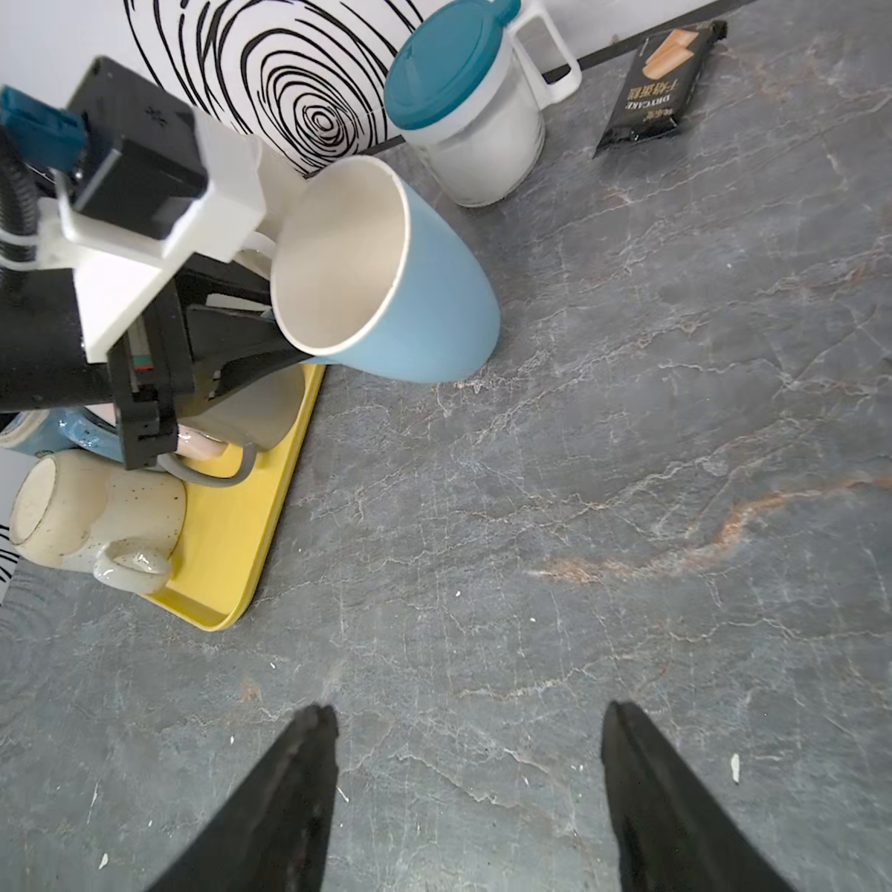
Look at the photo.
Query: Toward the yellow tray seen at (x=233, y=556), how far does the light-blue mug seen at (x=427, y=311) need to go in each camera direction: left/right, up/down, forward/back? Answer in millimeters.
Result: 161 mm left / 140 mm down / 149 mm forward
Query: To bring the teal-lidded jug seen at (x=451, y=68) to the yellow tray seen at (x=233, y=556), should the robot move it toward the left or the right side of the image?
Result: left
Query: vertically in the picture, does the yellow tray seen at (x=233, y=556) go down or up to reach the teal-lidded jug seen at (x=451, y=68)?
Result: up
